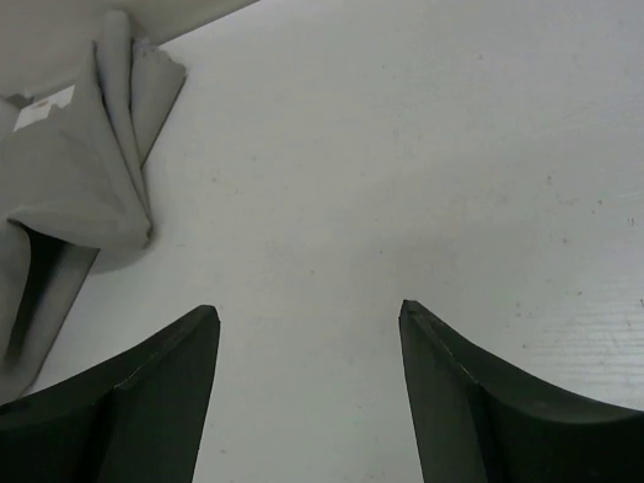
Give the depth of point (188, 227) relative to the camera. (Unit: mm) Roughly is fine. 419 mm
Between point (558, 237) and point (459, 423), what's closest to the camera? Point (459, 423)
Pick the farther one: point (48, 11) or point (0, 94). Point (0, 94)
Please report the distance between the lens and point (274, 259). (Unit: mm) Roughly is fine. 354 mm
i need the depth for point (286, 123)
(Unit: mm) Roughly is fine. 411 mm
If I drew a straight line from point (286, 123) to point (188, 227), how long would it be (mm)? Roughly is fine. 122 mm
Roughly how far is point (48, 11) from point (274, 259) in the actual scene (mm)? Roughly is fine. 474 mm
